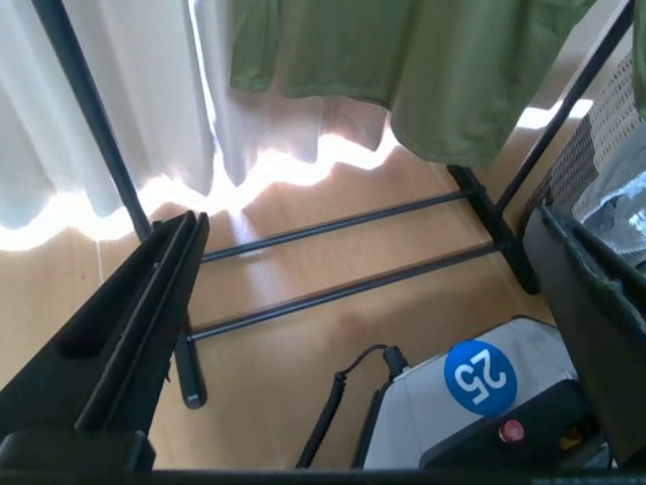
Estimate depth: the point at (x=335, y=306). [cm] 92.8 centimetres
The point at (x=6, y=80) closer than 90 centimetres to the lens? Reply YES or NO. YES
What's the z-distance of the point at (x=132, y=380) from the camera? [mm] 138 millimetres
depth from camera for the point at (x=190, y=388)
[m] 0.770 metres
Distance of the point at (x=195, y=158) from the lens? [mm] 915 millimetres
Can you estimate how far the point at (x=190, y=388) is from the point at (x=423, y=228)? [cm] 63.0 centimetres
